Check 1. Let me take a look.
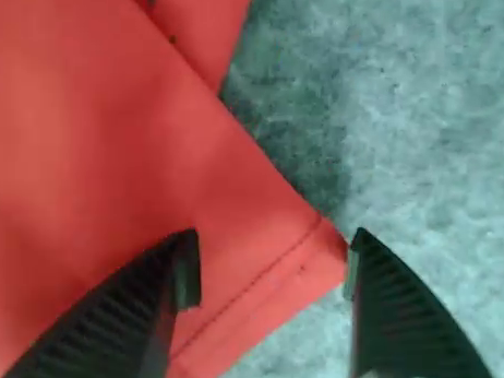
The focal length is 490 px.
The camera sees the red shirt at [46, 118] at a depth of 11.6 centimeters.
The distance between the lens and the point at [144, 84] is 11.9 centimeters.
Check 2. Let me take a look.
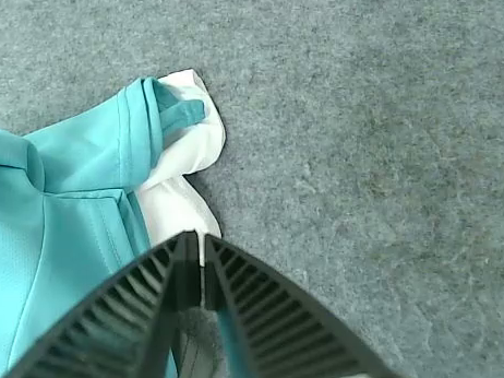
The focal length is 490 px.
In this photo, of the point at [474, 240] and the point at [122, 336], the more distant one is the point at [474, 240].
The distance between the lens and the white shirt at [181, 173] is 27.0 centimeters.
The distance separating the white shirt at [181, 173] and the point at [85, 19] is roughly 12.0 centimeters.
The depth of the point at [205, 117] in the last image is 27.6 centimeters.
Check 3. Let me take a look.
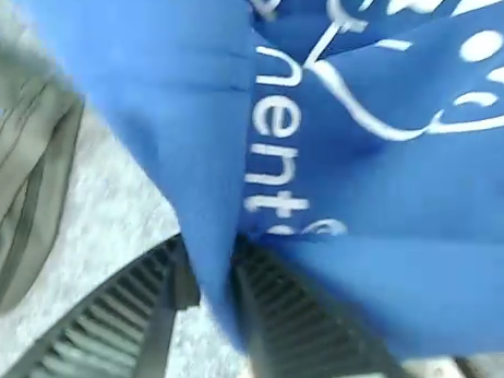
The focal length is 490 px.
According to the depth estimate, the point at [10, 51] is 18.0 centimeters from the camera.
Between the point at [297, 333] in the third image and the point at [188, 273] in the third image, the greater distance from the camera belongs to the point at [188, 273] in the third image.
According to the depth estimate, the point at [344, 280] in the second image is 29.2 centimeters from the camera.
